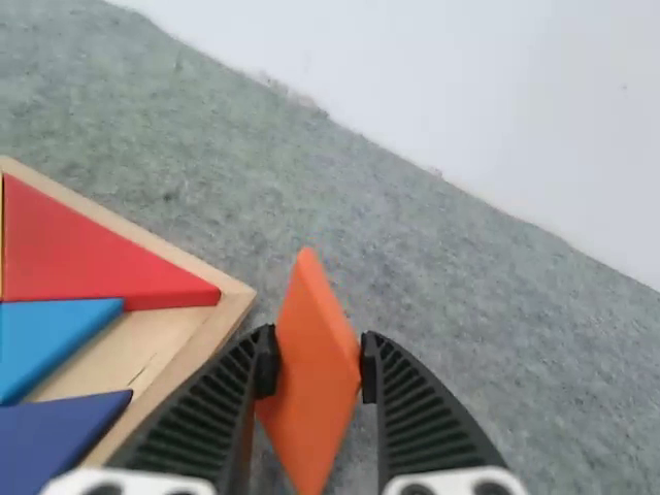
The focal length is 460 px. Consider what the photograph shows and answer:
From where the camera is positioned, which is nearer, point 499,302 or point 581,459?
point 581,459

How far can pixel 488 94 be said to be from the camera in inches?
14.01

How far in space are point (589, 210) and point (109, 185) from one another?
0.349m

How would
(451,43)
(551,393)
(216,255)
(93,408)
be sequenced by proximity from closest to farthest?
1. (93,408)
2. (216,255)
3. (551,393)
4. (451,43)

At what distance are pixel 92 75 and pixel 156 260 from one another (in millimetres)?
156

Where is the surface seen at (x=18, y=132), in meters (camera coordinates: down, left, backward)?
(-0.051, 0.143, -0.207)

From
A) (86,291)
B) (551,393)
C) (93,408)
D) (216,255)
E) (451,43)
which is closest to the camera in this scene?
(93,408)

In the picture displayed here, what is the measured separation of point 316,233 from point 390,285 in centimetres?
4.8

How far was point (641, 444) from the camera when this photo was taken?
0.231m

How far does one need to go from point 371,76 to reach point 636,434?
29.7 centimetres

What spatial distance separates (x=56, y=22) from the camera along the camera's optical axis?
29.6 cm

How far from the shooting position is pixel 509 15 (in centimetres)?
32.6

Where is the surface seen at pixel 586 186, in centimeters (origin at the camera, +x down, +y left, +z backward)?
(-4.9, -19.5, -36.9)

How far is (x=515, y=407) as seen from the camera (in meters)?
0.212

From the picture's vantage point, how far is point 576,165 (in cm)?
36.3

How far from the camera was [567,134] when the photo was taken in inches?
13.94

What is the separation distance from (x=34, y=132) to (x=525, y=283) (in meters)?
0.287

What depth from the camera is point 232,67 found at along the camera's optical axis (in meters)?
0.360

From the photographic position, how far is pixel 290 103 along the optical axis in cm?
35.8

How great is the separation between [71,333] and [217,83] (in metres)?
0.235

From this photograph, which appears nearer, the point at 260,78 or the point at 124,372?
the point at 124,372

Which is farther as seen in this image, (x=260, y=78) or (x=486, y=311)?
(x=260, y=78)

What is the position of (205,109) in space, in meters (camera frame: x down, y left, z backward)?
(-0.087, 0.085, -0.294)
